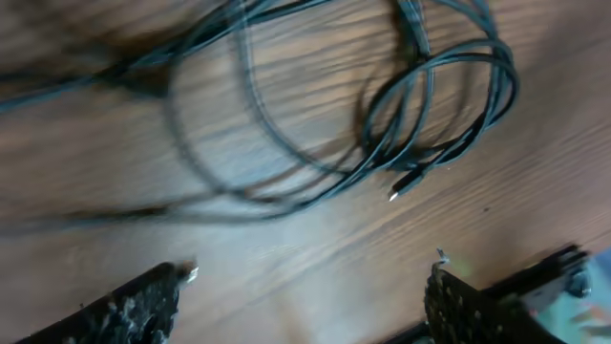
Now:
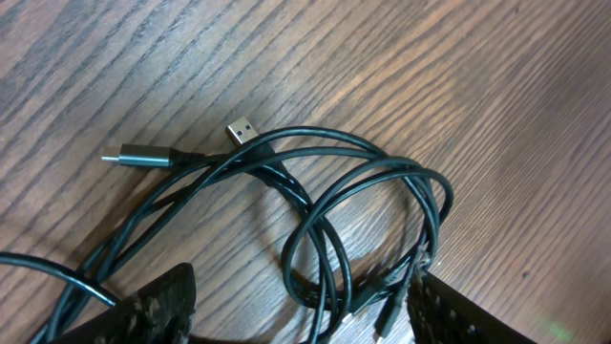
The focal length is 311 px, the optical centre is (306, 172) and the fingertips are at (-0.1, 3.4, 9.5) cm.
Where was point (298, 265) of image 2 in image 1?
[379, 111]
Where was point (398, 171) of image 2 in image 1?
[496, 58]
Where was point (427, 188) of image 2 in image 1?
[503, 84]
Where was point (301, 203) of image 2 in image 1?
[422, 50]
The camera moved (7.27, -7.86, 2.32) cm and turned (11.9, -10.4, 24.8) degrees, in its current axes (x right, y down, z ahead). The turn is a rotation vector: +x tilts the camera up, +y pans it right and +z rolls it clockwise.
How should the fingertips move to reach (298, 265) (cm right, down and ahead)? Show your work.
Match in image 1: (379, 111)
Lens distortion: small
Without the rotation = (379, 111) rotated by (-11.9, 10.4, -24.8) degrees = (417, 135)
Disparity in y = 135 − 265 = -130 px
Pixels from centre = 135 − 172 = -37 px
Depth = (focal length × move down − pixels from centre × move ahead) ÷ disparity = (311 × (-7.86) − (-37) × 2.32) ÷ (-130) = (-2444.46 − (-85.84)) ÷ (-130) = -2358.62 ÷ (-130) = 18.1 cm
Right of the camera = (x − centre x) × depth ÷ focal length = (298 − 306) × 18.1 ÷ 311 = -0.5 cm
Down from the camera = (y − centre y) × depth ÷ focal length = (265 − 172) × 18.1 ÷ 311 = 5.4 cm
From the fingertips = (right, down, depth) − fingertips = (-0.5, 5.4, 18.1) − (-0.1, 3.4, 9.5) = (-0.4, 2.0, 8.6) cm
If I closed now, would that point be between the fingertips? no
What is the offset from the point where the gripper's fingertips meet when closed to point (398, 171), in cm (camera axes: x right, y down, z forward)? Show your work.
Match in image 1: (496, 58)
Lens distortion: small
Without the rotation = (496, 58) rotated by (-11.9, 10.4, -24.8) degrees = (504, 34)
Disparity in y = 34 − 171 = -137 px
Pixels from centre = 34 − 172 = -138 px
Depth = (focal length × move down − pixels from centre × move ahead) ÷ disparity = (311 × (-7.86) − (-138) × 2.32) ÷ (-137) = (-2444.46 − (-320.16)) ÷ (-137) = -2124.3 ÷ (-137) = 15.5 cm
Right of the camera = (x − centre x) × depth ÷ focal length = (398 − 306) × 15.5 ÷ 311 = 4.6 cm
Down from the camera = (y − centre y) × depth ÷ focal length = (171 − 172) × 15.5 ÷ 311 = 0.0 cm
From the fingertips = (right, down, depth) − fingertips = (4.6, 0.0, 15.5) − (-0.1, 3.4, 9.5) = (4.7, -3.4, 6.0) cm
If I closed now, would that point be between the fingertips? no
